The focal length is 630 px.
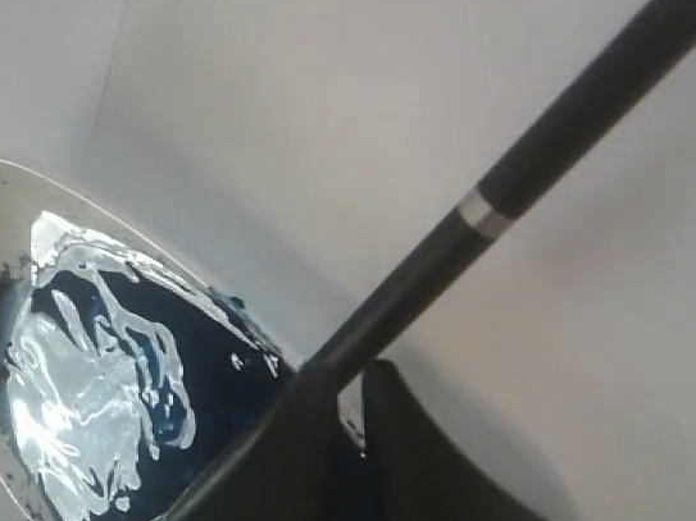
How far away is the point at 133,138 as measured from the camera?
20.2 cm

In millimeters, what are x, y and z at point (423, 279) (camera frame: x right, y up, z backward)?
(13, -3, -112)

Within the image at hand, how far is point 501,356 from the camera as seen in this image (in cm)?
16.0

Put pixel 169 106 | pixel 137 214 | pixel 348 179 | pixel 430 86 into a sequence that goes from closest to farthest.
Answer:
pixel 430 86 < pixel 348 179 < pixel 169 106 < pixel 137 214

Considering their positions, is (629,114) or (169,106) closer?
(629,114)

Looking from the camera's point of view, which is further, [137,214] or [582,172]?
[137,214]

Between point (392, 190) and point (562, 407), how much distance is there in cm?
6.7

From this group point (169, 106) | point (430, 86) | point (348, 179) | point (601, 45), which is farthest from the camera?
point (169, 106)

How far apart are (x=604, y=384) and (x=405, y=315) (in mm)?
61

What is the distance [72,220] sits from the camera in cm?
20.8

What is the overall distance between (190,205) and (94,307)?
6.3cm

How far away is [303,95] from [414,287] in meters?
0.074

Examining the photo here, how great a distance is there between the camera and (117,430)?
0.819ft

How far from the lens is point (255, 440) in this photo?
0.091 meters

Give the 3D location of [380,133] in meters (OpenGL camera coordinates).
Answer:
(0.008, 0.031, -0.156)

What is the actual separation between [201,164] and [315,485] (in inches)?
4.83

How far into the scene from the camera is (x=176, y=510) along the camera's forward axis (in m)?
0.243

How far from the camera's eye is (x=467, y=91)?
0.141 m

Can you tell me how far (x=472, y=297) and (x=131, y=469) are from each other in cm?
16.8

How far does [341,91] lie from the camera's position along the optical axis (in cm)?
15.7

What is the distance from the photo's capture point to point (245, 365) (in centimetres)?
20.1

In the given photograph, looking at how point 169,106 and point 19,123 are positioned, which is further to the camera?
point 19,123

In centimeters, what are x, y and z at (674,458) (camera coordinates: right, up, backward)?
(7.3, -4.5, -14.6)
